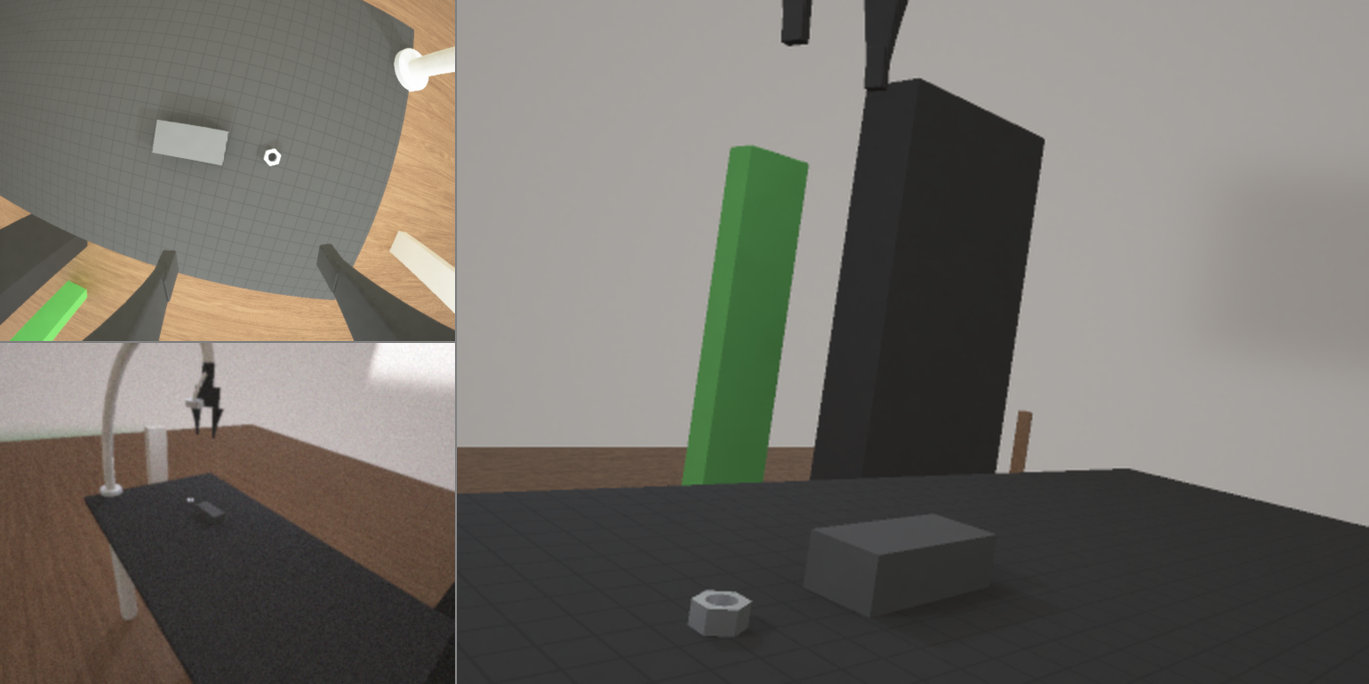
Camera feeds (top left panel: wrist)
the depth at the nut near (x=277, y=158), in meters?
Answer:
I'd estimate 0.40 meters.
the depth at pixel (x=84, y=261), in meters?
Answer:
I'd estimate 1.42 meters.
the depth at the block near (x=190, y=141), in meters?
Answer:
I'd estimate 0.37 meters.
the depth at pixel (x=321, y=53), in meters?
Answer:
I'd estimate 0.37 meters.
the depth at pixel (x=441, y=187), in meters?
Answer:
I'd estimate 1.21 meters.
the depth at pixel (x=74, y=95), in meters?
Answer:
I'd estimate 0.40 meters.
